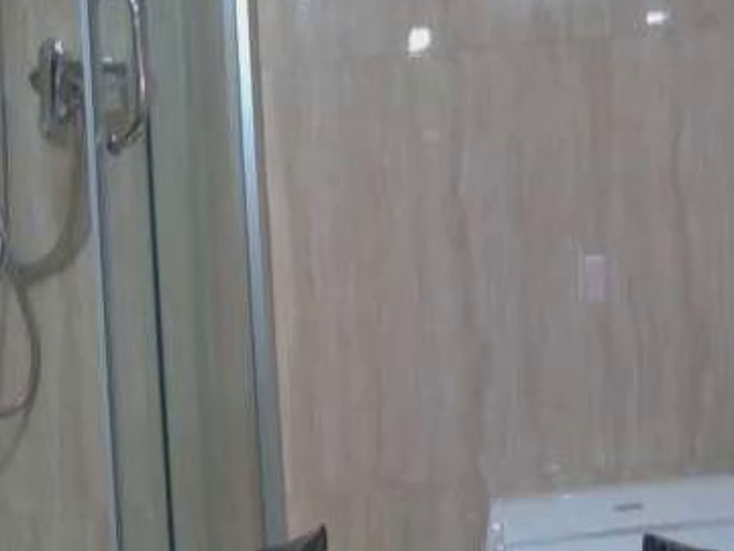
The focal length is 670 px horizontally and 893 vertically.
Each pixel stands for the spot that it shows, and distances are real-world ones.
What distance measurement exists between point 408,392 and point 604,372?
0.352 meters

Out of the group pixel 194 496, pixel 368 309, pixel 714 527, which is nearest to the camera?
pixel 714 527

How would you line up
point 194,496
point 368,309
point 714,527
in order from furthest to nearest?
point 368,309 → point 194,496 → point 714,527

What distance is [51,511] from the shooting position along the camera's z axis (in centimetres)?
129.4

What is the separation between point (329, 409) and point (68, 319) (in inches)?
20.26

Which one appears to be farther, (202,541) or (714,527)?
(202,541)

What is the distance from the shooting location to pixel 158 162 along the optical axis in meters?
0.915

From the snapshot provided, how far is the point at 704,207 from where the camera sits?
1.128 meters

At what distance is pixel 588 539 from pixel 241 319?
679mm

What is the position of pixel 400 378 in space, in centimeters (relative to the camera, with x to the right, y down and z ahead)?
(5.9, 14.1, 119.2)

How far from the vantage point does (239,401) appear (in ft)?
3.949

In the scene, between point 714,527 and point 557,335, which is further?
point 557,335

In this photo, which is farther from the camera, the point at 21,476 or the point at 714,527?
the point at 21,476

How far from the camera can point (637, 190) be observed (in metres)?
1.155

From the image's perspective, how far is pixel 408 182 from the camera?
4.038 feet

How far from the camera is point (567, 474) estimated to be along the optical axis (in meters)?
1.122

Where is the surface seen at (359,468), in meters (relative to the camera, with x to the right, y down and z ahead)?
(-0.014, 0.260, 1.184)

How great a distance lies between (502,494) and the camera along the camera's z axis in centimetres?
113.6

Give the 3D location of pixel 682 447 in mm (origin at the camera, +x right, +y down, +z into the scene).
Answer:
(552, 227, 1094)

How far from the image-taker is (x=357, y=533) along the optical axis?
1169 millimetres

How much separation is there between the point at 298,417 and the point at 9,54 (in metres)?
0.751

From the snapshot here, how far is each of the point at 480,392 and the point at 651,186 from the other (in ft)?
1.371

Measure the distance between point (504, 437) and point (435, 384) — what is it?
14.3 cm
